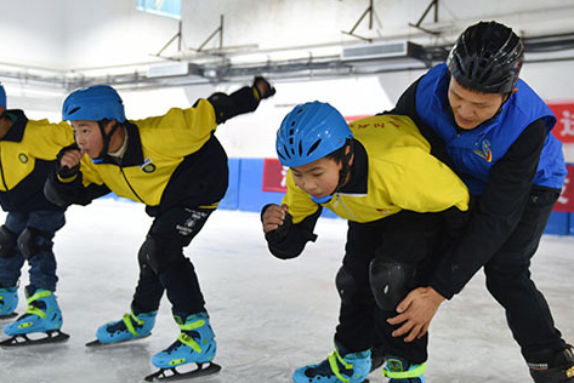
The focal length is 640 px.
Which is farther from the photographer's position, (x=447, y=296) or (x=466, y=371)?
(x=466, y=371)

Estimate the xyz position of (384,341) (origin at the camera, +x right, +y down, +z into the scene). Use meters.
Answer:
(0.34, 0.53, 2.30)

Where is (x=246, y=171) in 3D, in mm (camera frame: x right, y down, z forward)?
(-902, -450, 14436)

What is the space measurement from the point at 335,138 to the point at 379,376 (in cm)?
143

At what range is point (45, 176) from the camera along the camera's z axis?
359 centimetres

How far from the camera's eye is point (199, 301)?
118 inches

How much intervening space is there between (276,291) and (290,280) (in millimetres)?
534

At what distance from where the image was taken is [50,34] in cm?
1967

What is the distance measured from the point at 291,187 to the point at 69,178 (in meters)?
1.19

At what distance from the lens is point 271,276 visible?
5.60 m

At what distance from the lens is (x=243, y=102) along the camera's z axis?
3.31 metres

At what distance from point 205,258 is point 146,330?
3226 mm

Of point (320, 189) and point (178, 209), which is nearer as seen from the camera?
point (320, 189)

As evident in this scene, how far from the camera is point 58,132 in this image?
146 inches

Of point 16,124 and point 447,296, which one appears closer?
point 447,296

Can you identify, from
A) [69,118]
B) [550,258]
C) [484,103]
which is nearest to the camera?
[484,103]

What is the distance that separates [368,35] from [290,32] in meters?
2.02

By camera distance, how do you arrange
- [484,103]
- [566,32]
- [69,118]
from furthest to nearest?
[566,32] > [69,118] > [484,103]

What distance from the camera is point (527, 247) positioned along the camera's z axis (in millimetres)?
2230

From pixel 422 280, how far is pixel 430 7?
11392 mm

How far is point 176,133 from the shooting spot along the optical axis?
2985 mm

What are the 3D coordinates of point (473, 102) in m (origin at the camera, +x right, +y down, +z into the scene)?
(0.57, -0.27, 1.99)

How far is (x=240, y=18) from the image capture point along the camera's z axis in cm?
1571
